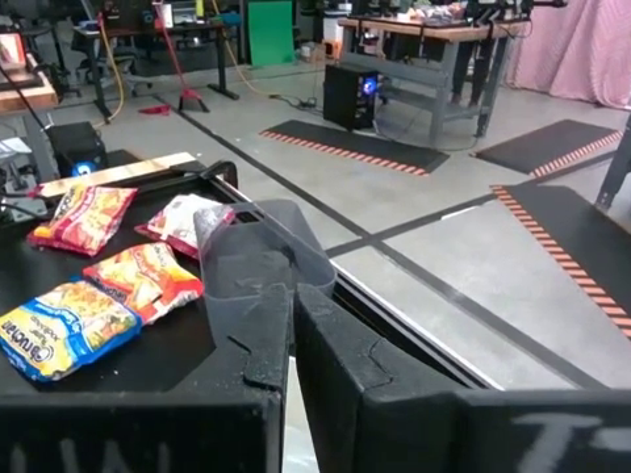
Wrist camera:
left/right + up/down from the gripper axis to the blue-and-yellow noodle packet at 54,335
0.221 m to the left, 0.199 m down
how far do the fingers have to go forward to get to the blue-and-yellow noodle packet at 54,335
about 0.285 m
